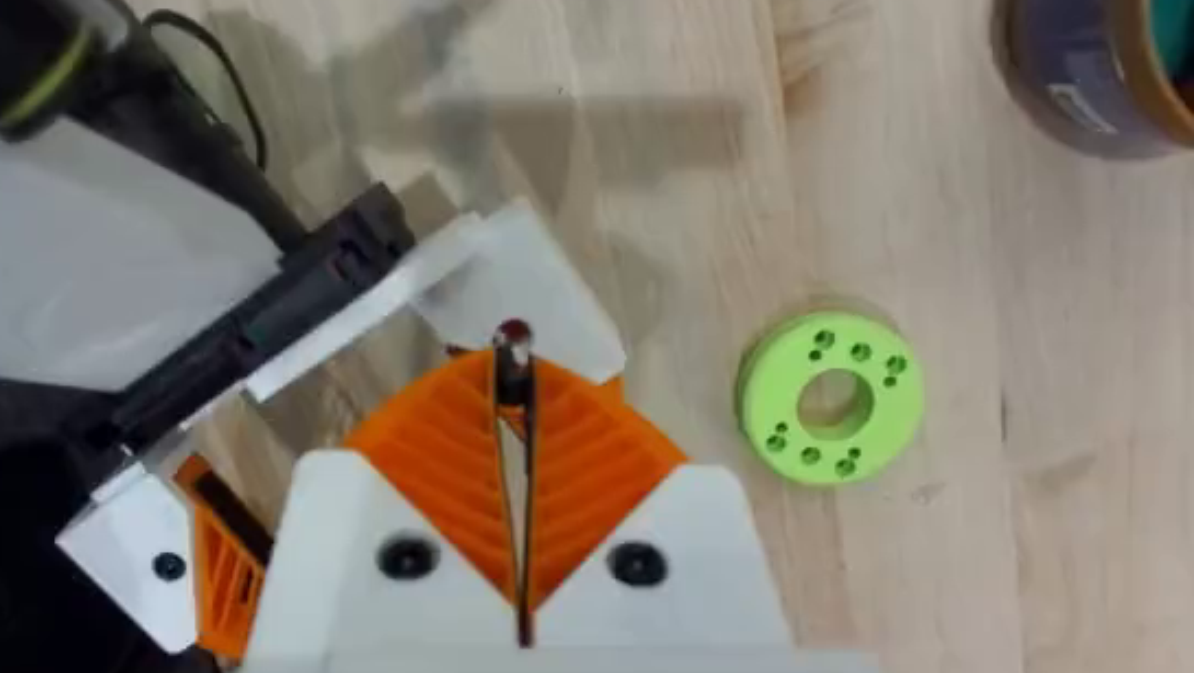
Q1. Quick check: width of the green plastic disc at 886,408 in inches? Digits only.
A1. 3.5

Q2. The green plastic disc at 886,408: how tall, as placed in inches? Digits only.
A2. 0.8

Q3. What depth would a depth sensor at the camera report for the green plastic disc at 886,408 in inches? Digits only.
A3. 15.6

